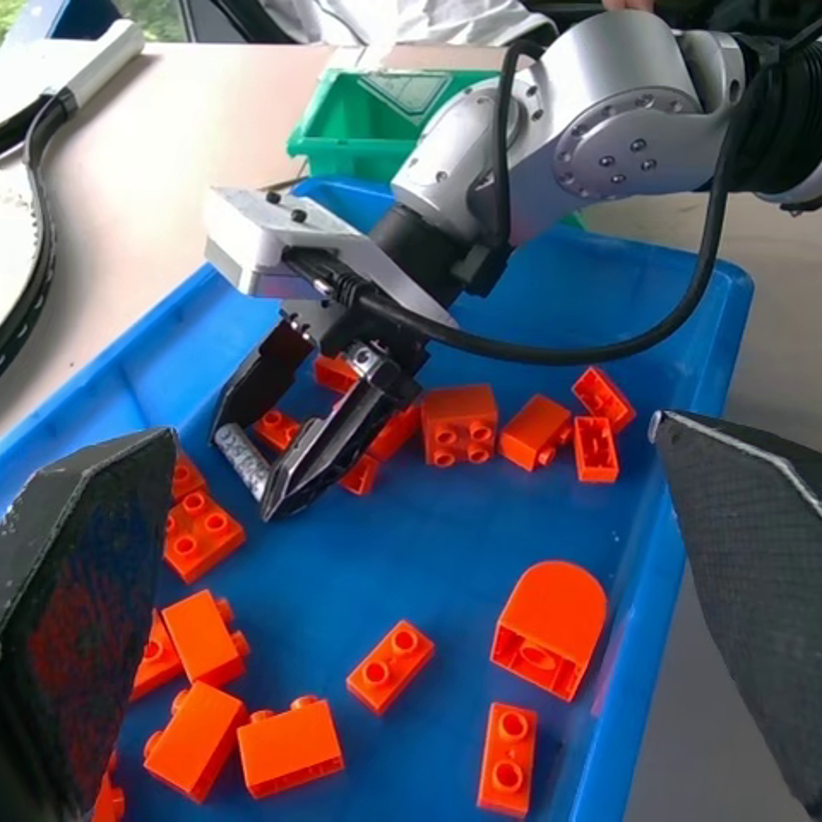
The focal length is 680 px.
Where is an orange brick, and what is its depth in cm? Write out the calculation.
Pixel: (381, 677)
Opposite edges: (361, 699), (421, 633)
Size in pixels = sqrt((421 - 361)^2 + (699 - 633)^2) = 89 px
Real size: about 2.9 cm
Distance from the camera = focal length * real size / size in pixels = 680 * 2.9 / 89 = 22.2 cm
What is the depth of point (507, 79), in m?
0.231
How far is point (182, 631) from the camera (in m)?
0.232
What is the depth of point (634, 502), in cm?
26.6
